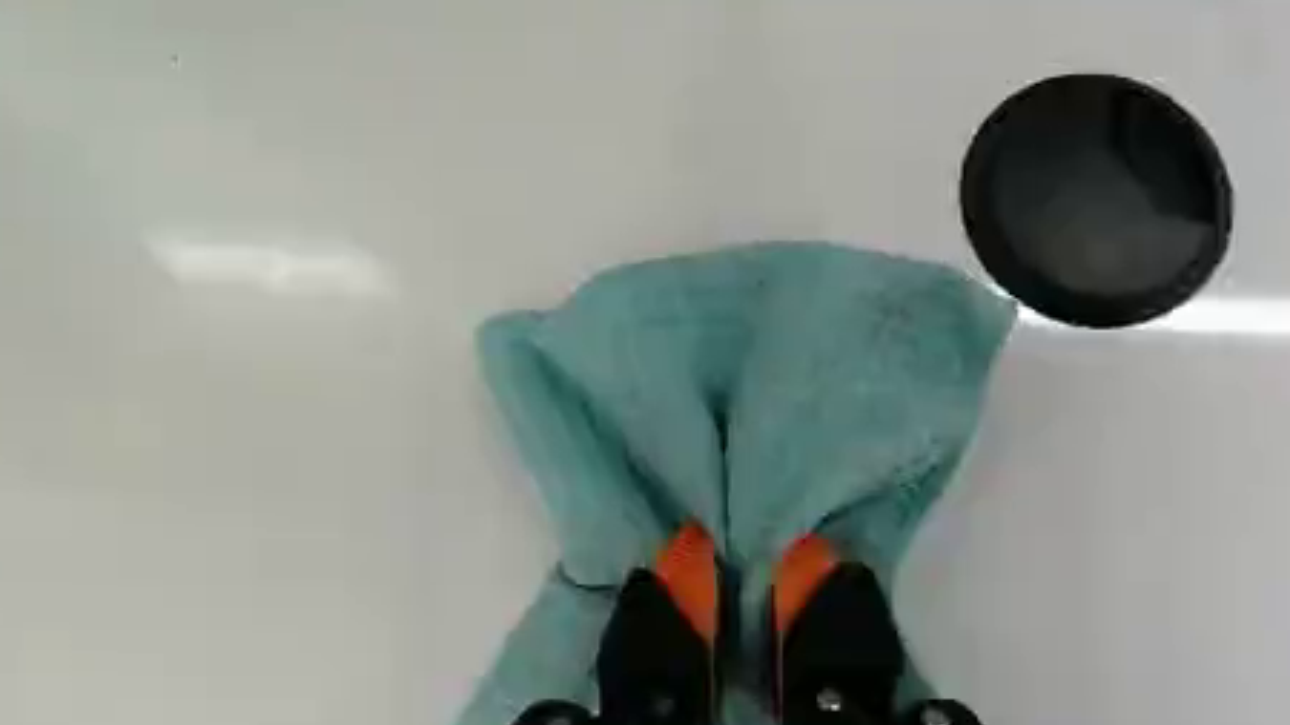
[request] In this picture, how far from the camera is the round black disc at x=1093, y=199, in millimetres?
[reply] 229
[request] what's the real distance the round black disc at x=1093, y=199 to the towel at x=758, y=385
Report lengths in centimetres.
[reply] 14.1
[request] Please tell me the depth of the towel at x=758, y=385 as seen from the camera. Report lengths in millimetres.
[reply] 178
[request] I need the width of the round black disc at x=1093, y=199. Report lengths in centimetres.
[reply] 9.1
